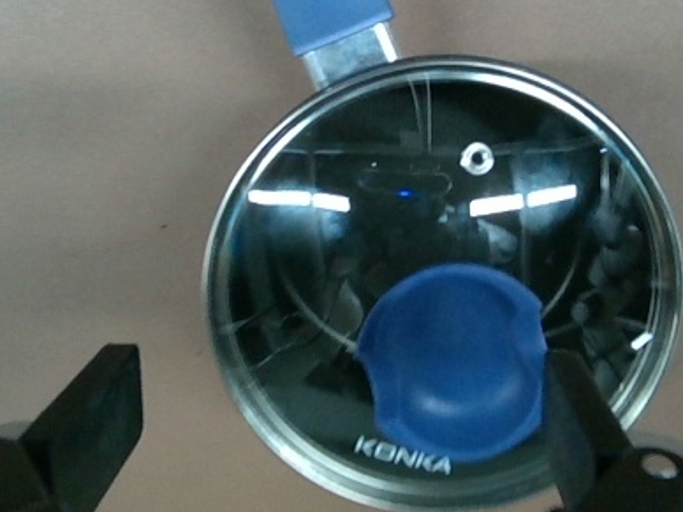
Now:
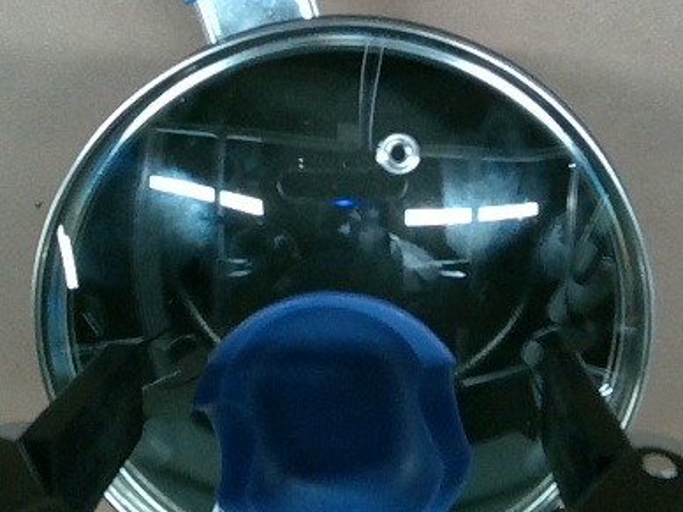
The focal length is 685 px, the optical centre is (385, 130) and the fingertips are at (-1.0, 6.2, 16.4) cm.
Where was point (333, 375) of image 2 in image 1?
[455, 324]
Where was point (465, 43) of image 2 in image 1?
[517, 68]
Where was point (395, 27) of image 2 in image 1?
[463, 62]
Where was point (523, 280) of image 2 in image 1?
[573, 249]
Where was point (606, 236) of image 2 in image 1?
[637, 207]
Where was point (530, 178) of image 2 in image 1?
[578, 168]
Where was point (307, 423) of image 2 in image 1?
[435, 360]
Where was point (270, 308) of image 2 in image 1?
[404, 281]
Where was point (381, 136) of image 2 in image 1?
[461, 145]
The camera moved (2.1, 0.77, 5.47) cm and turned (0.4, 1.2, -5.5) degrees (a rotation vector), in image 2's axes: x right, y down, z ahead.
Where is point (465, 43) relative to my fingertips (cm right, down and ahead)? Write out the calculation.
Same point in image 1: (517, 68)
Lens distortion: small
Without the rotation = (517, 68) rotated by (-0.4, -1.2, 5.5) degrees = (507, 85)
Disparity in x = 507 − 465 = 42 px
Pixels from centre = 507 − 385 = 122 px
Depth = (focal length × move right − pixels from centre × move ahead) ÷ disparity = (685 × 2.1 − 122 × 5.47) ÷ 42 = (1438.5 − 667.34) ÷ 42 = 771.16 ÷ 42 = 18.4 cm
Right of the camera = (x − centre x) × depth ÷ focal length = (465 − 385) × 18.4 ÷ 685 = 2.1 cm
Down from the camera = (y − centre y) × depth ÷ focal length = (43 − 130) × 18.4 ÷ 685 = -2.3 cm
Offset = (right, down, depth) − fingertips = (2.1, -2.3, 18.4) − (-1.0, 6.2, 16.4) = (3.1, -8.5, 2.0) cm
Between the fingers? no
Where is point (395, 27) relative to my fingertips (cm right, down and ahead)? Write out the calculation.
Same point in image 1: (463, 62)
Lens distortion: small
Without the rotation = (463, 62) rotated by (-0.4, -1.2, 5.5) degrees = (454, 74)
Disparity in x = 454 − 395 = 59 px
Pixels from centre = 454 − 385 = 69 px
Depth = (focal length × move right − pixels from centre × move ahead) ÷ disparity = (685 × 2.1 − 69 × 5.47) ÷ 59 = (1438.5 − 377.43) ÷ 59 = 1061.07 ÷ 59 = 18.0 cm
Right of the camera = (x − centre x) × depth ÷ focal length = (395 − 385) × 18.0 ÷ 685 = 0.3 cm
Down from the camera = (y − centre y) × depth ÷ focal length = (27 − 130) × 18.0 ÷ 685 = -2.7 cm
Offset = (right, down, depth) − fingertips = (0.3, -2.7, 18.0) − (-1.0, 6.2, 16.4) = (1.3, -8.9, 1.6) cm
Between the fingers? no
